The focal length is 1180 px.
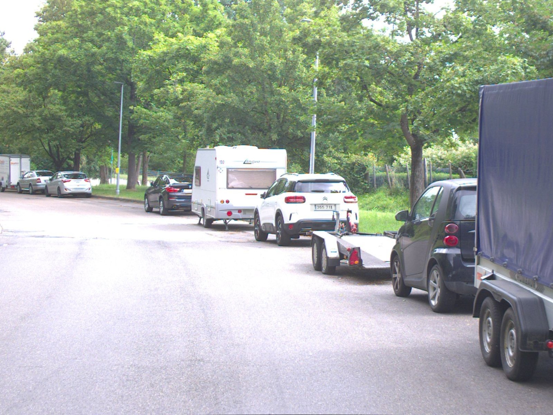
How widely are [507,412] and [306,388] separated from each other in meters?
1.59

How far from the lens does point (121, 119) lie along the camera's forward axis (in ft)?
226

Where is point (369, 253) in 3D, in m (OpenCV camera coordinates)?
(1.38, 0.68, 17.40)

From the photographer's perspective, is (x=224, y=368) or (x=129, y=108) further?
(x=129, y=108)

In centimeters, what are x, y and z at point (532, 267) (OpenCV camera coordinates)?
(206, 47, 948)

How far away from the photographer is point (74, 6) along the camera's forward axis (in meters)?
78.0

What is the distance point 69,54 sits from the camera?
2482 inches

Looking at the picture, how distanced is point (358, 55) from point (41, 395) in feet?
66.2

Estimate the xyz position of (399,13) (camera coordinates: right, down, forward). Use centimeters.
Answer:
(286, -450, 2762)

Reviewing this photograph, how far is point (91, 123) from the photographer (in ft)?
246

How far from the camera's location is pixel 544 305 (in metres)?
8.92

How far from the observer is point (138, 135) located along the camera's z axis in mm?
68253

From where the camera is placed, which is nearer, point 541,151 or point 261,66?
point 541,151

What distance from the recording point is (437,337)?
1183cm

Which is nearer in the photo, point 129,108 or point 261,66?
point 261,66

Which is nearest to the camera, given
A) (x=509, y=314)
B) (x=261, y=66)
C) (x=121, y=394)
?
(x=121, y=394)

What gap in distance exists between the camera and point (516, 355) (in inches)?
363

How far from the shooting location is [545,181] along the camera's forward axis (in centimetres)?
918

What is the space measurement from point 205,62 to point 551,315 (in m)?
44.1

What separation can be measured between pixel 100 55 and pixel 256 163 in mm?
30439

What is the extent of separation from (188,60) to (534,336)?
45.0m

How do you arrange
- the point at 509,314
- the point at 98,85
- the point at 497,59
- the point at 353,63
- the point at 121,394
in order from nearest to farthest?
the point at 121,394, the point at 509,314, the point at 497,59, the point at 353,63, the point at 98,85

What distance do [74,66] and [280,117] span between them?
25.3 m
